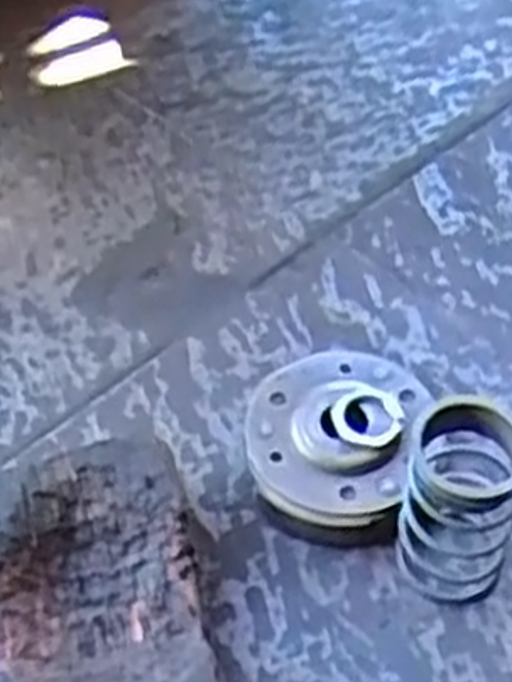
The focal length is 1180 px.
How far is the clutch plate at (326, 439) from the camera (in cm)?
68.2
